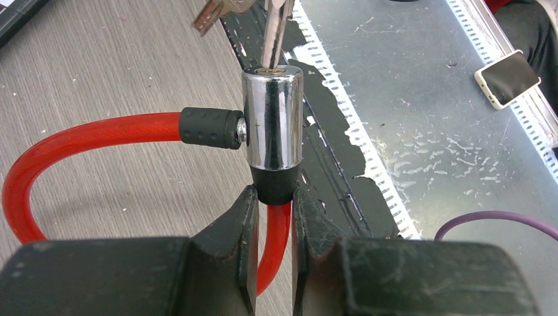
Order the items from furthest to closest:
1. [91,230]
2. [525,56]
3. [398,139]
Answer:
[525,56], [398,139], [91,230]

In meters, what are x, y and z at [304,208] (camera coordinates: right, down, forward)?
(0.010, 0.019, 0.110)

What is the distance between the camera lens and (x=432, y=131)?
0.430 metres

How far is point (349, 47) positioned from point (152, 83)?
284 mm

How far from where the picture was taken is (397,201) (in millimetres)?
370

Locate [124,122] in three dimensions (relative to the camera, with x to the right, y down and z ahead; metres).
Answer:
(-0.069, -0.016, 0.127)

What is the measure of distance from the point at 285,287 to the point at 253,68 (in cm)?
25.0

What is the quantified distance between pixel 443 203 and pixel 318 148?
19.9 centimetres

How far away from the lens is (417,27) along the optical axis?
0.496 m

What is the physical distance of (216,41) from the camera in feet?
1.166

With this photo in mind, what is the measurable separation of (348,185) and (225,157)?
0.505ft

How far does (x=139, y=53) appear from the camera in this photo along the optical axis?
317 millimetres

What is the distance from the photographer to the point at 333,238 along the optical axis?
0.082 meters

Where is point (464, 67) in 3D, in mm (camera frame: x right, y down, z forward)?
(334, -164, 506)

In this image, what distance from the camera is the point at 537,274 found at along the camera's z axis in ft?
1.360

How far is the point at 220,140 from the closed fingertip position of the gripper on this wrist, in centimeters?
4.6

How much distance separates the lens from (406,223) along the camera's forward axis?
0.365 m

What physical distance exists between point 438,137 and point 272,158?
1.316ft

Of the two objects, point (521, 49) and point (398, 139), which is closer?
point (398, 139)

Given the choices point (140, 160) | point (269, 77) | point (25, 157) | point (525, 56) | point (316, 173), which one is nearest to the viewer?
point (269, 77)

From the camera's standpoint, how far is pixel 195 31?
13.77 inches

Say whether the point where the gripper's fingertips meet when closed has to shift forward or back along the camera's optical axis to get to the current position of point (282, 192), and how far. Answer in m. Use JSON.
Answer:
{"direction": "back", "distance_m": 0.024}

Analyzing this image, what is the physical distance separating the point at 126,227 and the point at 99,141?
0.162 metres

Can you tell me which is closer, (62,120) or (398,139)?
(62,120)

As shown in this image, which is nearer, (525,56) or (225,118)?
(225,118)

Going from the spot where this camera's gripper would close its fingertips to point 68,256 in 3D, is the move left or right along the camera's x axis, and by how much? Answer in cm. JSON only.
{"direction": "left", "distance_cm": 2.2}

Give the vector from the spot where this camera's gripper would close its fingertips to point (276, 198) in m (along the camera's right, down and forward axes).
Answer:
(0.002, -0.001, -0.022)
